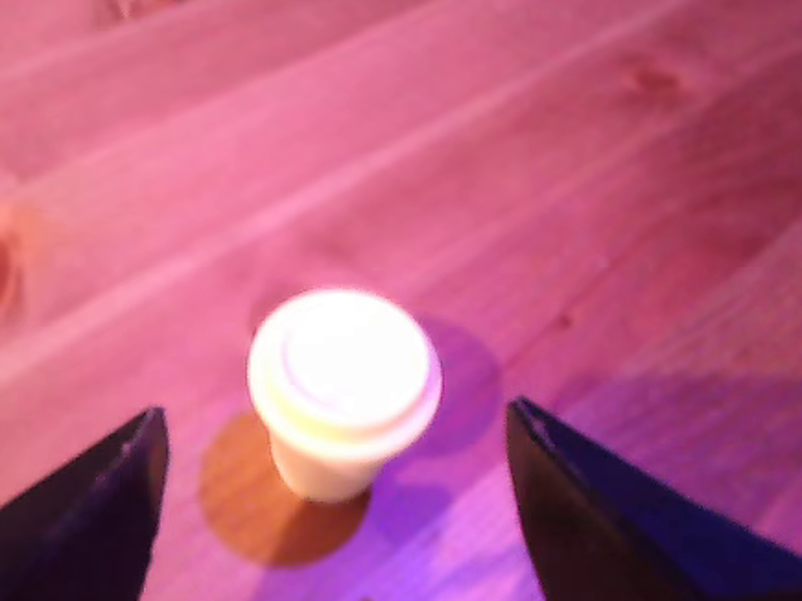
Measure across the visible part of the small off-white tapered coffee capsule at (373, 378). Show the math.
Real span ≈ 3.5 cm
Opposite edges: (262, 420), (435, 356)
Apparent span = √((435 - 262)² + (420 - 356)²) = 184 px
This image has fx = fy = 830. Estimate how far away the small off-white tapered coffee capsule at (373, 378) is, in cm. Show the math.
Depth = focal length × real span / apparent span = 830 × 3.5 / 184 = 15.8 cm
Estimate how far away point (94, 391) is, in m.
0.196
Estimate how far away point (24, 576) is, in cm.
8.1
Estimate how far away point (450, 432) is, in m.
0.197
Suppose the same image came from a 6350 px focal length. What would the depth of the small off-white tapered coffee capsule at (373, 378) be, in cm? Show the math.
Depth = focal length × real span / apparent span = 6350 × 3.5 / 184 = 120.8 cm
